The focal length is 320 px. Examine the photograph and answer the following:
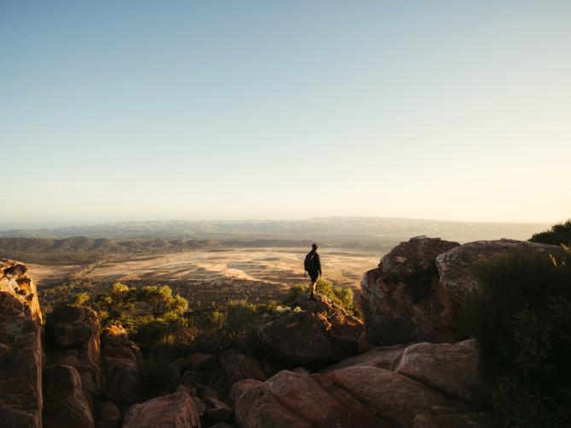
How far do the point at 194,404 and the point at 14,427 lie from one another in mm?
3368

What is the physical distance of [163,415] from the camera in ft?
20.3

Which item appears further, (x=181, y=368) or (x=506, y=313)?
(x=181, y=368)

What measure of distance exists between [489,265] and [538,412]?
2.19 metres

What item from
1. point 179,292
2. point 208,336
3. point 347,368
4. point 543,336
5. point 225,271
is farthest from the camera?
point 225,271

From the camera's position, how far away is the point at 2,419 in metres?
4.71

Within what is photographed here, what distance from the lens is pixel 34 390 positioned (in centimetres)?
536

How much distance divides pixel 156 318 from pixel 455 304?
15280 millimetres

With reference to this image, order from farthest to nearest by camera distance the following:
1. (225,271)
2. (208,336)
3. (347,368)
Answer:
(225,271) → (208,336) → (347,368)

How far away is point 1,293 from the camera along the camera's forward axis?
23.2 ft

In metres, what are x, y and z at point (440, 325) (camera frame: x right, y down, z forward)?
(5.02, 3.64, 10.48)

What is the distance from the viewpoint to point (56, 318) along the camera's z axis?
8.61m

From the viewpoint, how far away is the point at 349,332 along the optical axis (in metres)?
12.8

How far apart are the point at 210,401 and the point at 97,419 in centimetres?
244

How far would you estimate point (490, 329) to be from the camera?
16.9 ft

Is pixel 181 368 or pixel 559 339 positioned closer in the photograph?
pixel 559 339

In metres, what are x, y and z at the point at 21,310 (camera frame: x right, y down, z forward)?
(-6.06, 2.22, 7.07)

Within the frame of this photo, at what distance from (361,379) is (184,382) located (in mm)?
5389

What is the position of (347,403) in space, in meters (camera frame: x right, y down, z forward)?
(1.26, 3.86, 6.48)

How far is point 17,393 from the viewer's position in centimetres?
522

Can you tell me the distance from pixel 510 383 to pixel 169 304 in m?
20.4

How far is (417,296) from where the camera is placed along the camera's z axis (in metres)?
11.8

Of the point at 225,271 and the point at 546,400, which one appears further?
the point at 225,271
